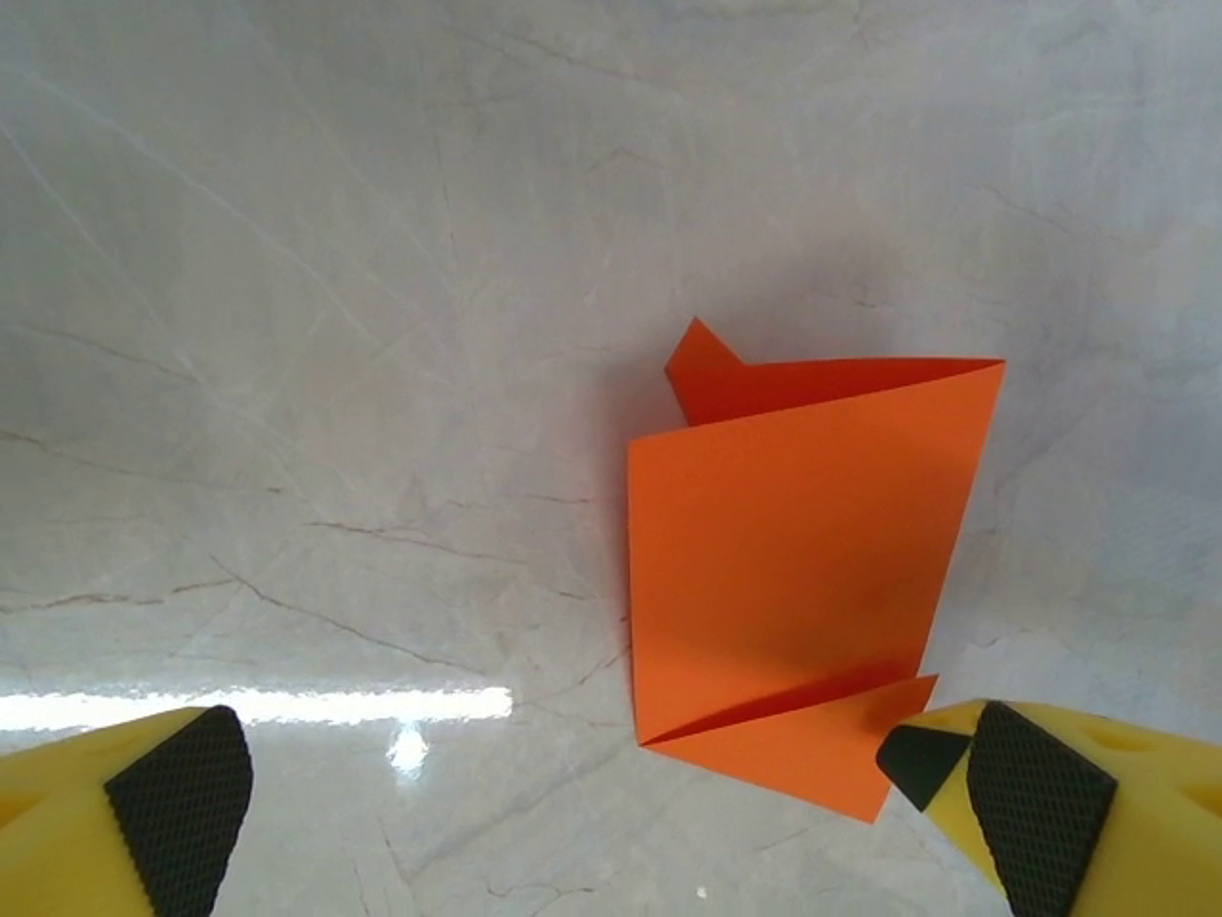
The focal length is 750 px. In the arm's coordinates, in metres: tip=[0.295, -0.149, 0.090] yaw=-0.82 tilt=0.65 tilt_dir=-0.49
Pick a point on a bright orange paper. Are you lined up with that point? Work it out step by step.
Bright orange paper: pixel (795, 520)
Where the gripper would land if it went straight down: (391, 562)
Gap right in the image ≈ 0.090 m
Gap up in the image ≈ -0.003 m
Image right, in the arm's axes = (cos(yaw), sin(yaw)) = (cos(-0.82), sin(-0.82)) = (0.682, -0.731)
Image up, in the arm's axes = (-sin(yaw), cos(yaw)) = (0.731, 0.682)
Move = gap right × image right + gap up × image up = 0.090 × (0.682, -0.731) + (-0.003) × (0.731, 0.682) = (0.059, -0.068) m
Target = tip + move = (0.295, -0.149) + (0.059, -0.068) = (0.354, -0.217) m
Length of the move = √(0.059² + (-0.068)²) = 0.090 m
Lined up (within 0.02 m)? 0.090 ≥ 0.02, so no
